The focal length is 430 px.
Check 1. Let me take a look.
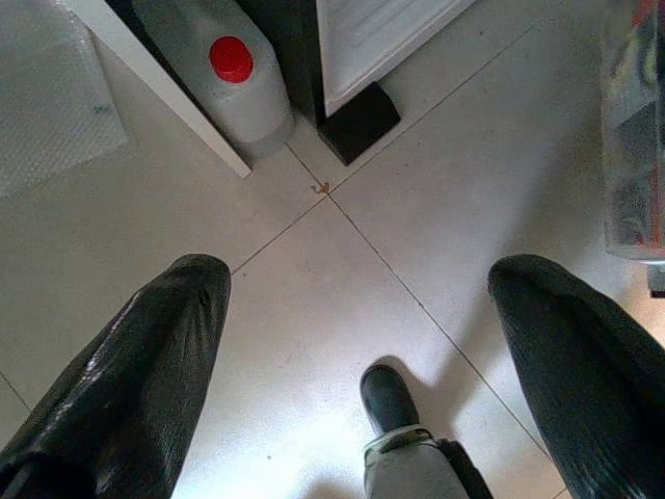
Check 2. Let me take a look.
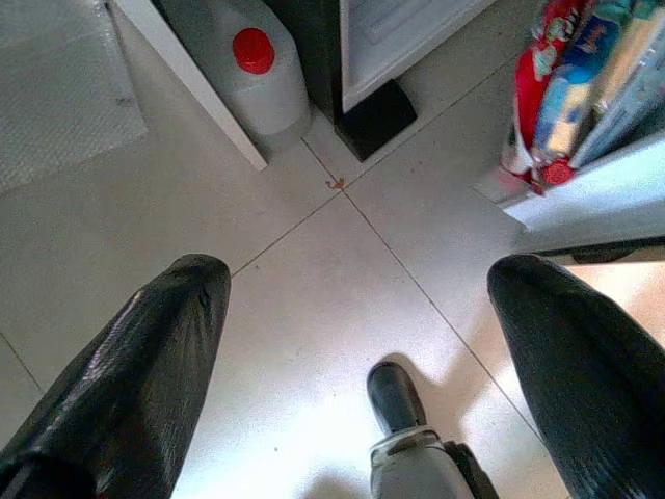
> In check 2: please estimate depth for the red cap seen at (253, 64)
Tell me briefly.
Somewhere near 0.461 metres.
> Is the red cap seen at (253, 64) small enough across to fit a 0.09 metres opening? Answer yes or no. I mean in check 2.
yes
